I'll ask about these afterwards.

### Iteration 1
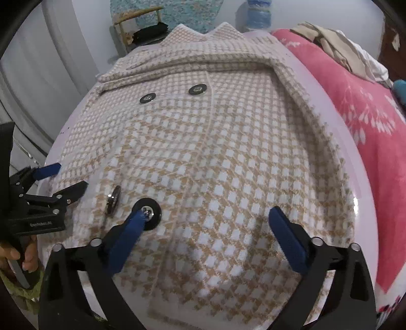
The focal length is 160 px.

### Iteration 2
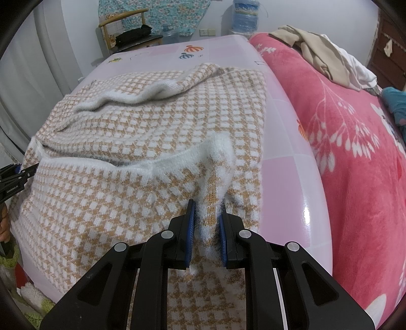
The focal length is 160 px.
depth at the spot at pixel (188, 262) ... 6.7 centimeters
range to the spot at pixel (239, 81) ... 19.6 centimeters
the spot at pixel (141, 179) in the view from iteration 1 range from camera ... 13.6 centimeters
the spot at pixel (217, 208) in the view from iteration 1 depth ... 11.8 centimeters
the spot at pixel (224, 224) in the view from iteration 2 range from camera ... 9.2 centimeters
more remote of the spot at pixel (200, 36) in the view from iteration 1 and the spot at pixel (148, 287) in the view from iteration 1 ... the spot at pixel (200, 36) in the view from iteration 1
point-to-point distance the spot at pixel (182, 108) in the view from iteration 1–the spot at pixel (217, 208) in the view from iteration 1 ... 13.2 centimeters
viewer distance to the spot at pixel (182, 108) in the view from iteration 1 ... 18.5 centimeters
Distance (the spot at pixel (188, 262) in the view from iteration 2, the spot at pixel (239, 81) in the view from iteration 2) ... 22.2 centimeters
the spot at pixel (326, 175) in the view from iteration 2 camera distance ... 15.8 centimeters
